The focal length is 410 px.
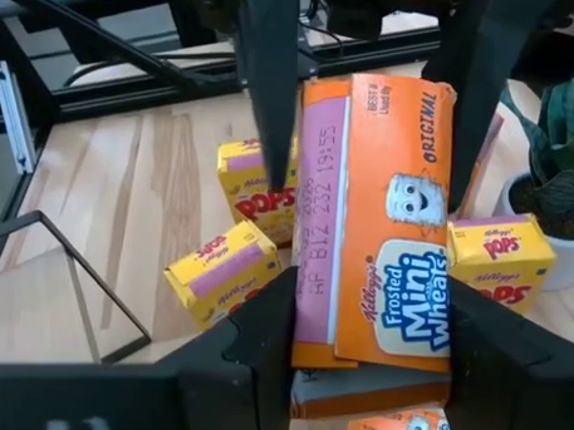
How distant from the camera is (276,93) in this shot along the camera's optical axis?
0.342 ft

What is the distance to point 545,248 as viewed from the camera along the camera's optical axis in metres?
0.257

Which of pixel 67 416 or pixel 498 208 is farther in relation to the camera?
pixel 498 208

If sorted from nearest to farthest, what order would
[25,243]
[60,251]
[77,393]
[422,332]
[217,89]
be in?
[77,393], [422,332], [60,251], [25,243], [217,89]

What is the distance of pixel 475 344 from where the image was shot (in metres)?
0.073

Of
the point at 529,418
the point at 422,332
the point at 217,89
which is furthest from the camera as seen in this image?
the point at 217,89

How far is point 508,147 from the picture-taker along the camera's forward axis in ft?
1.627

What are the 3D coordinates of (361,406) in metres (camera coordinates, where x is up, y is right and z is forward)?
(-0.040, 0.015, 0.083)

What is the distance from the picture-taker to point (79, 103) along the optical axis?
669 mm

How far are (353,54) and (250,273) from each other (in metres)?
0.510

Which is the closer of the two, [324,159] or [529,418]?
[529,418]

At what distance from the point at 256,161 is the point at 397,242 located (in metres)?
0.279

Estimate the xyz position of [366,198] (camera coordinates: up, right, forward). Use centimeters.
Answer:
(0.4, 1.7, 8.7)

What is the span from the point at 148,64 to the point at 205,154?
16.9cm

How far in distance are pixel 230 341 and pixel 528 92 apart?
2.134ft

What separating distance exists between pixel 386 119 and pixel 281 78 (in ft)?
0.096

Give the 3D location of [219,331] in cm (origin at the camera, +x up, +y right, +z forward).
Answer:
(-2.0, -1.1, 7.0)

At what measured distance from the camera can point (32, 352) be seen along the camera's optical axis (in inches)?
9.30

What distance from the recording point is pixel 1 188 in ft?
1.890

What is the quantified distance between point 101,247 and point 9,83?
29.8 cm

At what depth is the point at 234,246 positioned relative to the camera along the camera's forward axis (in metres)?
0.294

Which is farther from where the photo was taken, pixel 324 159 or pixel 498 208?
pixel 498 208

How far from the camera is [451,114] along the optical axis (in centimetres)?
9.6
